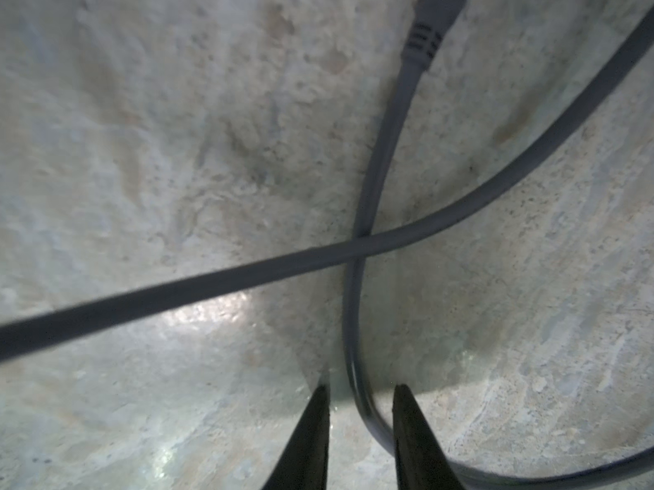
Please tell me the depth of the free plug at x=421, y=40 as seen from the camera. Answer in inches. 2.4
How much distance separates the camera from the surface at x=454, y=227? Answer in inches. 3.2
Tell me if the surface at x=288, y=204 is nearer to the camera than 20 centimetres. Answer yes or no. Yes
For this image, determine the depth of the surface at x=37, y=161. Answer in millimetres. 73
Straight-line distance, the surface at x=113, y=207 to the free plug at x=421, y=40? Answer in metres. 0.084
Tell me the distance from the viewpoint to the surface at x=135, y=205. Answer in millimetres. 76
